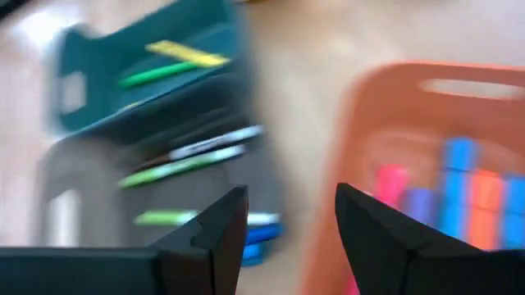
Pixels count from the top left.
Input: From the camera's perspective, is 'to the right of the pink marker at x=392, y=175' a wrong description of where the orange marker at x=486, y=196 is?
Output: no
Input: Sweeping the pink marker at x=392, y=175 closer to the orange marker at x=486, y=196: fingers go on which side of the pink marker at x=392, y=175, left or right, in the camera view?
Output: left
